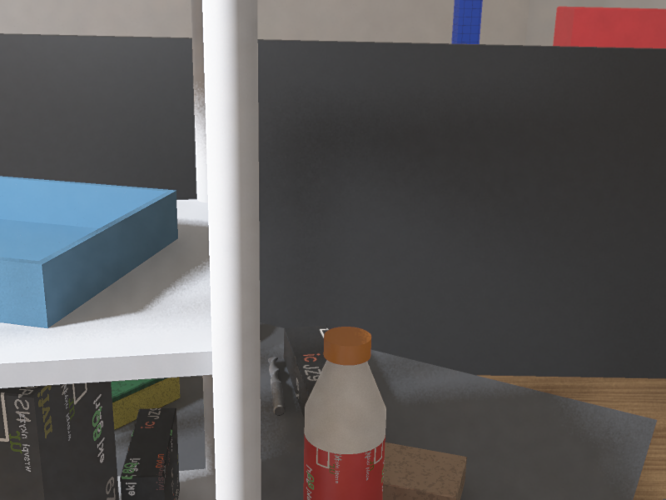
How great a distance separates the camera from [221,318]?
31.9 cm

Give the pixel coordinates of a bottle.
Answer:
(345, 423)

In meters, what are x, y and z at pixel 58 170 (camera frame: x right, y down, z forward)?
(-0.375, -0.109, 1.087)

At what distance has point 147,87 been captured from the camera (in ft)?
3.456

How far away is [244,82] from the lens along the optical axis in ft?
0.953

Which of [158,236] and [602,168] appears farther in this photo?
[602,168]

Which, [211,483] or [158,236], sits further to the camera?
[211,483]

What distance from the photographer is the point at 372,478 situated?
511 mm

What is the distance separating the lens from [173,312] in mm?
369

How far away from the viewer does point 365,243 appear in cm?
112.1

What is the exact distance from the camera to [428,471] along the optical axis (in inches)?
24.30

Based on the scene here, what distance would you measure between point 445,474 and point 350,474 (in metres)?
0.139

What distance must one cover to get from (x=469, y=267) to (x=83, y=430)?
2.528 ft

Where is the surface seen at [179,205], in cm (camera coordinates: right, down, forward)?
(-10.7, -3.1, 55.2)

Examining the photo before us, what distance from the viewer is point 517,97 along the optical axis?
1.059 m

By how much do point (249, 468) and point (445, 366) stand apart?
86.7 cm

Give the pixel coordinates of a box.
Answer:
(152, 457)

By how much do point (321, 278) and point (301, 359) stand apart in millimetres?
372

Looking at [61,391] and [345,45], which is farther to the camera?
[345,45]
